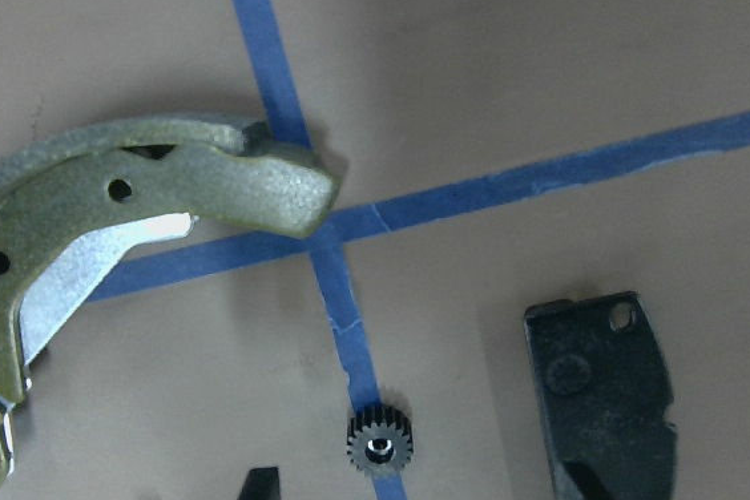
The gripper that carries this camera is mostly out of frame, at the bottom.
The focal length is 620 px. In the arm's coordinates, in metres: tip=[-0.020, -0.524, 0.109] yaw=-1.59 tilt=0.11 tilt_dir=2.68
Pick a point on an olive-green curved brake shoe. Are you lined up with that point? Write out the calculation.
Olive-green curved brake shoe: at (35, 232)
Where the gripper would land: (412, 408)
Gap right in the picture ~ -0.099 m
Gap up in the picture ~ 0.068 m
Picture right, in the arm's axes = (cos(yaw), sin(yaw)) = (cos(-1.59), sin(-1.59)) = (-0.019, -1.000)
Picture up, in the arm's axes = (-sin(yaw), cos(yaw)) = (1.000, -0.019)
Move = gap right * picture right + gap up * picture up = -0.099 * (-0.019, -1.000) + 0.068 * (1.000, -0.019) = (0.070, 0.098) m
Target = tip + move = (-0.020, -0.524) + (0.070, 0.098) = (0.050, -0.426) m
Length of the move = sqrt(0.070**2 + 0.098**2) = 0.120 m
Lined up (within 0.02 m)? 0.120 >= 0.02, so no
